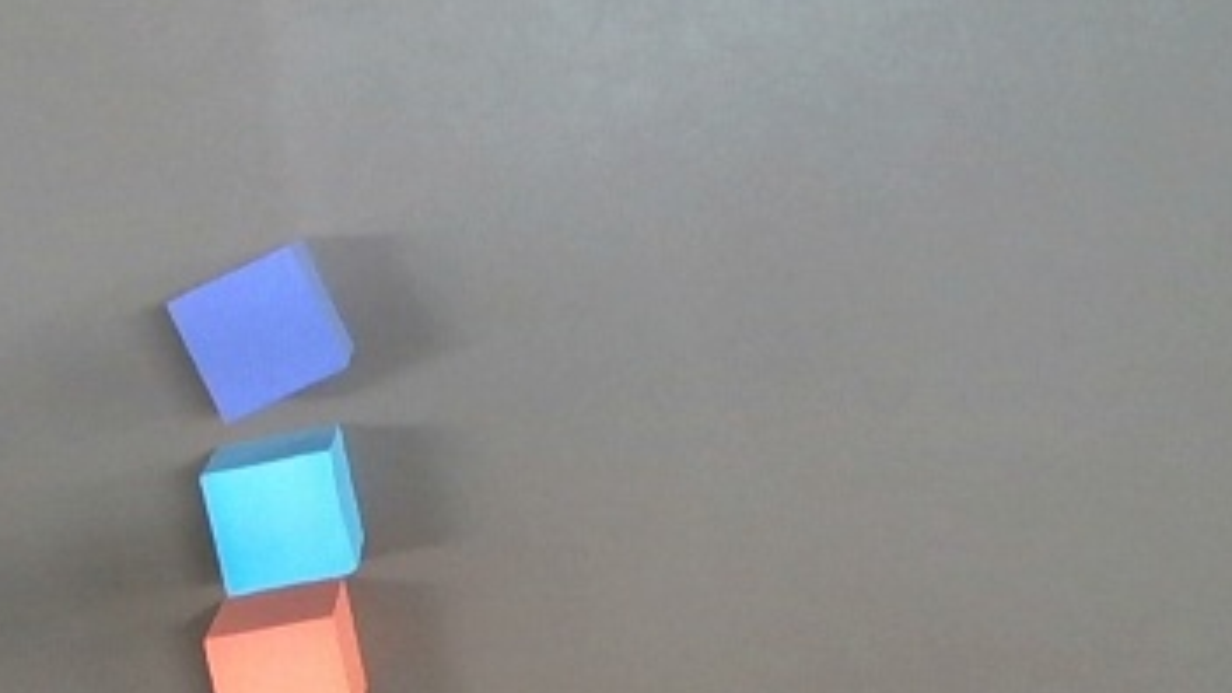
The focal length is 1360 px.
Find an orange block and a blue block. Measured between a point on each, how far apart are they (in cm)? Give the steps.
Orange block: pixel (278, 652), depth ~ 62.7 cm
Blue block: pixel (264, 330), depth ~ 59.5 cm
Difference across the image ~ 14.8 cm
Depth difference = 62.7 - 59.5 = 3.2 cm
Distance = sqrt(difference across the image**2 + depth difference**2) = sqrt(14.8**2 + 3.2**2) = 15.1 cm
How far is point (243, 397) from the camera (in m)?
0.600
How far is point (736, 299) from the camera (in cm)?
65.9
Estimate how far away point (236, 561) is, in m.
0.627
